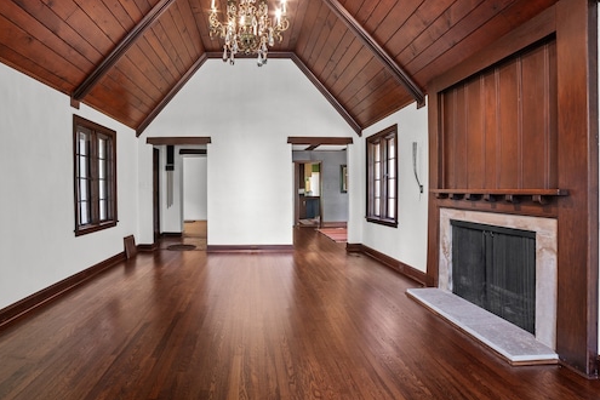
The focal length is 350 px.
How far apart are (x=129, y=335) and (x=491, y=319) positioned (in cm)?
307

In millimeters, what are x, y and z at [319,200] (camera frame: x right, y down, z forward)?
(590, -5, 11708)

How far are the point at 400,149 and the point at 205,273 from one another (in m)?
3.35

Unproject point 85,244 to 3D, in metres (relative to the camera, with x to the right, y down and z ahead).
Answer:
(-2.89, 0.59, 4.52)

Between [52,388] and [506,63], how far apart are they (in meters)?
4.17

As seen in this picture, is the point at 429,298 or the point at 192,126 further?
the point at 192,126

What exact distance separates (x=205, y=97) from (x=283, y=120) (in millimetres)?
1549

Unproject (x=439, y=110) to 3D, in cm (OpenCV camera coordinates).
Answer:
(158, -103, 415)

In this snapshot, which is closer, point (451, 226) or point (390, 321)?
point (390, 321)

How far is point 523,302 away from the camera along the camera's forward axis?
3.05 m

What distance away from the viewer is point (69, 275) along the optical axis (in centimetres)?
408

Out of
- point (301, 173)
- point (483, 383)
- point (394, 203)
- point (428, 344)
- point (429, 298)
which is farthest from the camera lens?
point (301, 173)

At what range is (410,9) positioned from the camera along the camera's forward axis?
11.2ft

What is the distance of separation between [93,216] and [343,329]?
3886 millimetres

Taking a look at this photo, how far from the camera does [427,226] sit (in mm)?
4550

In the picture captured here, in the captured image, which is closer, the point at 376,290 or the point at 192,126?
the point at 376,290

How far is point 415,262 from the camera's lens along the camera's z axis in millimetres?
4883

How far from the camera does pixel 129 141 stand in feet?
19.9

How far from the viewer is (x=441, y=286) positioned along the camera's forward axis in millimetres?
4202

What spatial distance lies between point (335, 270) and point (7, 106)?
14.3ft

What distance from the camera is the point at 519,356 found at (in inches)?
102

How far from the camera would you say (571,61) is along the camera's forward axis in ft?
7.93

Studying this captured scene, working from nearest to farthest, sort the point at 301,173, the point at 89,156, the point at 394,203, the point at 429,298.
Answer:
the point at 429,298 → the point at 89,156 → the point at 394,203 → the point at 301,173
